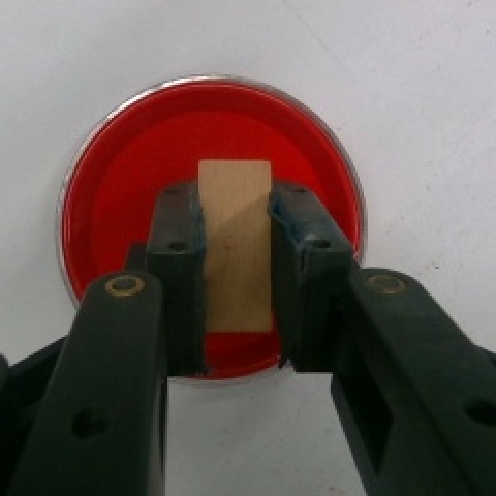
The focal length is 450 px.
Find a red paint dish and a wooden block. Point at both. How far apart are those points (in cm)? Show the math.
Red paint dish: pixel (203, 118), depth ≈ 11.7 cm
Wooden block: pixel (234, 180), depth ≈ 9.7 cm
Difference in the image plane ≈ 2.0 cm
Depth difference = 11.7 − 9.7 = 2.0 cm
Straight-line distance = √(difference in the image plane² + depth difference²) = √(2.0² + 2.0²) = 2.8 cm
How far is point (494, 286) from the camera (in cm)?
12.4
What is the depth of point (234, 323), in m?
0.099
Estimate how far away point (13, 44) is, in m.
0.132
